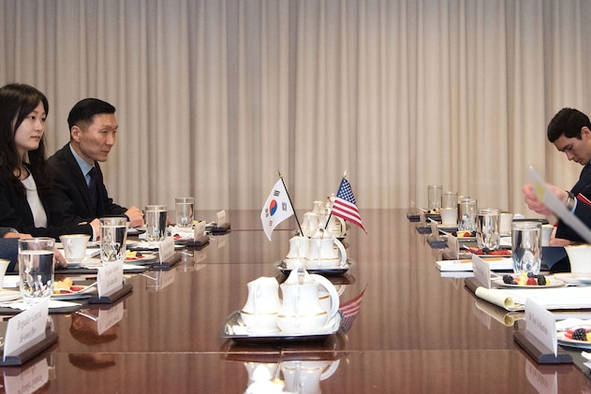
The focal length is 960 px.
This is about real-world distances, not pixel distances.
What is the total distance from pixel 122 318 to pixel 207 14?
6.09m

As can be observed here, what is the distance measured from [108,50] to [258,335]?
21.4 ft

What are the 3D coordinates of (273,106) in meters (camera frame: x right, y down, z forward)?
(-0.19, -0.76, 8.08)

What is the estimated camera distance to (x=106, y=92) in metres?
8.08

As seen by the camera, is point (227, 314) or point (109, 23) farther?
point (109, 23)

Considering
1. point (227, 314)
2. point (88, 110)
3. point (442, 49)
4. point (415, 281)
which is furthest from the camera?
point (442, 49)

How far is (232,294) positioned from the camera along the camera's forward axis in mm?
2614

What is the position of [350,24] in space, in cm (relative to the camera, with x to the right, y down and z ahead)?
(46, -144, 803)

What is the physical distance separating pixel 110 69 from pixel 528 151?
356cm

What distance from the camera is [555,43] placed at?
26.2 ft

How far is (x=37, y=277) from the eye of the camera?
2219 mm

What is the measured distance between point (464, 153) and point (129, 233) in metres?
4.09

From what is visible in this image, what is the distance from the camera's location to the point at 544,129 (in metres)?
7.96

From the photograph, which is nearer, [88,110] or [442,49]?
[88,110]

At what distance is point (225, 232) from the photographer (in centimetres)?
488

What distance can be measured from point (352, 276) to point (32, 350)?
1.38m

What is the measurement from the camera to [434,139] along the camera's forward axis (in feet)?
26.3

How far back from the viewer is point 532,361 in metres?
1.73

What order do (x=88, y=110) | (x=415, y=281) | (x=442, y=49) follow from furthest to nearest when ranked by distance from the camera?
(x=442, y=49), (x=88, y=110), (x=415, y=281)

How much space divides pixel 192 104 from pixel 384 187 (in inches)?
69.3

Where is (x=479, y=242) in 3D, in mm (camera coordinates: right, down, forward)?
(696, 174, 3632)

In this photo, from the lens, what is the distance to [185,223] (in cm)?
452

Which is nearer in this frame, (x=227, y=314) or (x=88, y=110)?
(x=227, y=314)
